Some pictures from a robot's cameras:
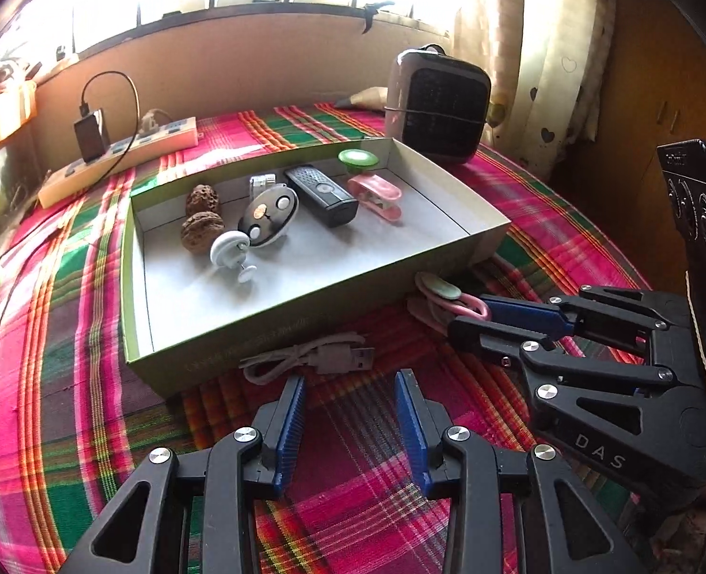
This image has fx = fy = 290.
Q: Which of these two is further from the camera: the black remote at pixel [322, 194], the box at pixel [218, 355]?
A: black remote
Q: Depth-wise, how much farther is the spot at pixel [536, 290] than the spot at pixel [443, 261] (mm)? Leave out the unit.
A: 28
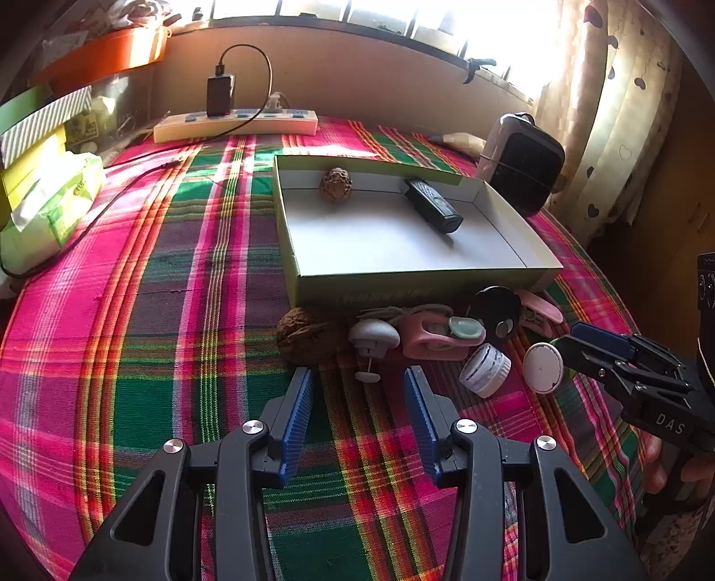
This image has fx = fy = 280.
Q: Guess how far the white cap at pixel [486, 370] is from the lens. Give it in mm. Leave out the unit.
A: 128
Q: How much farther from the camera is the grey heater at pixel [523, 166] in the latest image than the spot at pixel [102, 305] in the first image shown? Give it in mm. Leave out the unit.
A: 133
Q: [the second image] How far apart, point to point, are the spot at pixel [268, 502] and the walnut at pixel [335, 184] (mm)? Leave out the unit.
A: 215
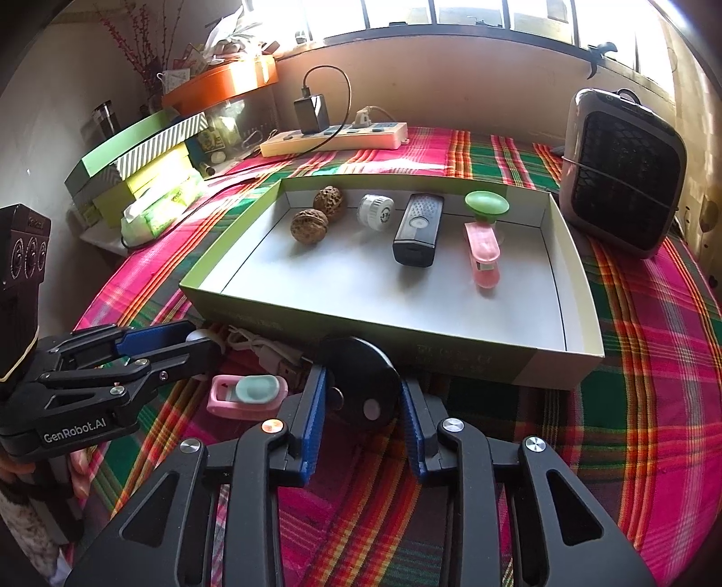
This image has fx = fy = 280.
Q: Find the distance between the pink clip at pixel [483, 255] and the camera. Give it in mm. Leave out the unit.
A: 148
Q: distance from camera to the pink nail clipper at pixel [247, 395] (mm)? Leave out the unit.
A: 115
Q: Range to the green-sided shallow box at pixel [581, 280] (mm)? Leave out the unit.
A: 114
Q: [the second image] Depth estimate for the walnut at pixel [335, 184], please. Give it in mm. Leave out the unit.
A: 207
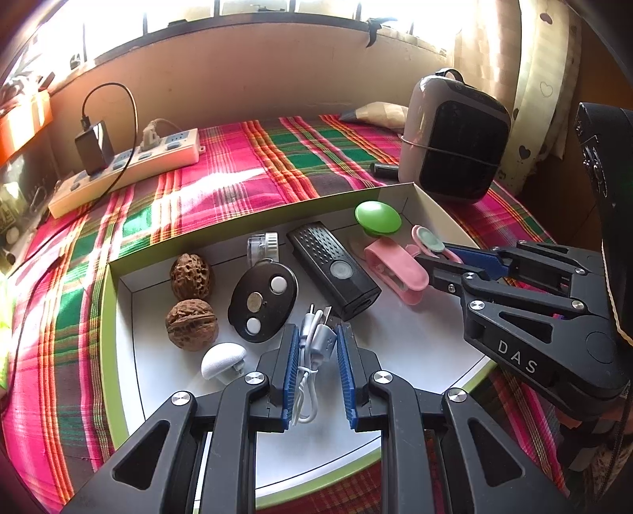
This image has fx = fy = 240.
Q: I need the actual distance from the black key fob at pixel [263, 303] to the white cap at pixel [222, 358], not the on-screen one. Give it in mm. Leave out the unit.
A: 36
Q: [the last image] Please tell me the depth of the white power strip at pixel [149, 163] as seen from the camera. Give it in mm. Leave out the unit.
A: 224
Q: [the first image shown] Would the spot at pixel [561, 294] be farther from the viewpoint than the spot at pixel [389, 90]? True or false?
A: False
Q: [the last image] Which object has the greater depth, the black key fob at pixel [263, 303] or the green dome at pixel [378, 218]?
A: green dome
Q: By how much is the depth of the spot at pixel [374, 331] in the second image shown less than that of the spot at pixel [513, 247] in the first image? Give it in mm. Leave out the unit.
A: 98
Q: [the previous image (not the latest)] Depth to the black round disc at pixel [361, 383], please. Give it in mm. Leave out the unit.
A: 109
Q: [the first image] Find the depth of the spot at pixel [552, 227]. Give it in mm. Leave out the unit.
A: 267
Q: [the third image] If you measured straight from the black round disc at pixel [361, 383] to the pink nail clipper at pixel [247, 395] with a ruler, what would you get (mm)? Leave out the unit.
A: 53
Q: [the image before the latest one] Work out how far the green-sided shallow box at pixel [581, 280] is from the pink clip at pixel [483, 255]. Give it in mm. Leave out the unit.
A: 61
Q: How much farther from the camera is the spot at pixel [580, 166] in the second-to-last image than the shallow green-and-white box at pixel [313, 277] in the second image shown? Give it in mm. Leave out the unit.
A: 25
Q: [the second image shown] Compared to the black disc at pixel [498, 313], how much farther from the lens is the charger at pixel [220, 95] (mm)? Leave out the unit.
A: 113
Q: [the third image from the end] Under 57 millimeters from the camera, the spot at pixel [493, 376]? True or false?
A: False
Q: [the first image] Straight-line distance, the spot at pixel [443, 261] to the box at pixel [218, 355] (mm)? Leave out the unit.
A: 129
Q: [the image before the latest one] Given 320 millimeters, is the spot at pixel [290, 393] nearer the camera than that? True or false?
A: True
